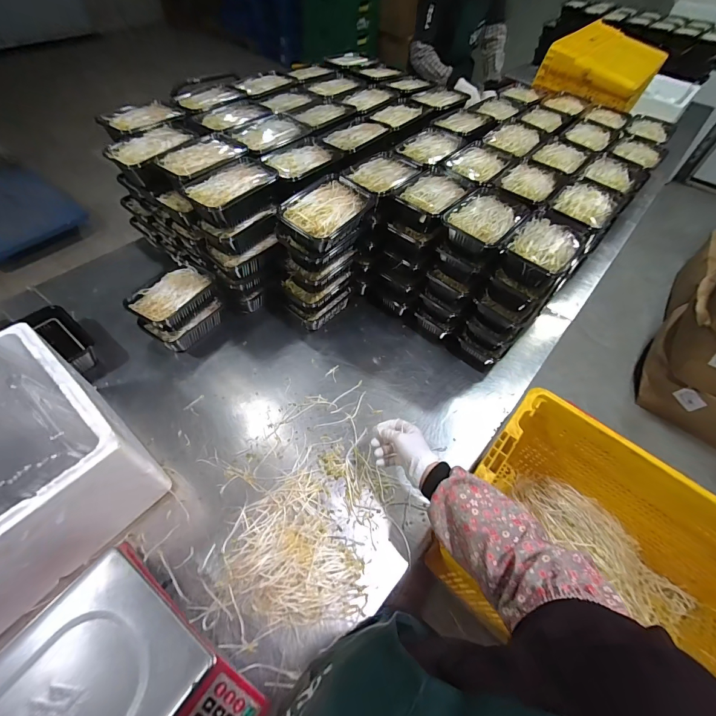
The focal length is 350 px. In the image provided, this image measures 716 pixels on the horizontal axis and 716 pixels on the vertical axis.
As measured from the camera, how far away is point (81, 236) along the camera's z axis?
225.8 cm

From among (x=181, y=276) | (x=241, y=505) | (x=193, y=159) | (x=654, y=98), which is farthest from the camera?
(x=654, y=98)

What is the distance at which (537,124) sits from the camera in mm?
981

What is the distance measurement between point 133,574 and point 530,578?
1.680ft

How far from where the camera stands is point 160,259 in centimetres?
104.5

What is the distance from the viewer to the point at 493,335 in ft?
2.600

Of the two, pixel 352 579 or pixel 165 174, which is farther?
pixel 165 174

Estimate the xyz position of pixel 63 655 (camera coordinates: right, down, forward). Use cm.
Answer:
(-36.6, 37.0, 44.1)

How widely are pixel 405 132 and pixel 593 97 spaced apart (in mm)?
718

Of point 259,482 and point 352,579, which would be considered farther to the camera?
point 259,482

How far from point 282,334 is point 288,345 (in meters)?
0.041

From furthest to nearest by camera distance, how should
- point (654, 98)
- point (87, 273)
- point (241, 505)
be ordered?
point (654, 98) > point (87, 273) > point (241, 505)

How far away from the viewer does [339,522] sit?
2.106 feet

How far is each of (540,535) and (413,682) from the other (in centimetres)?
27.2

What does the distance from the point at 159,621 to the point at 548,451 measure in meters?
0.822

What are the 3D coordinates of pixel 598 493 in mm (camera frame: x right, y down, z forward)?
(558, 314, 822)

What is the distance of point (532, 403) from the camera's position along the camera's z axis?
74.1 centimetres

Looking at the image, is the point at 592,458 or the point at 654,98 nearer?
the point at 592,458

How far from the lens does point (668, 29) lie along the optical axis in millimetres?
1766

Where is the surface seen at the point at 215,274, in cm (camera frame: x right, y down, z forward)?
(-34.0, -20.0, 84.7)

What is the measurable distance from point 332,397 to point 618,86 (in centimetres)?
130.7

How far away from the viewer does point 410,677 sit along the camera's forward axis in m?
0.259

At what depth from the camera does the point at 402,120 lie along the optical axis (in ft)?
3.104
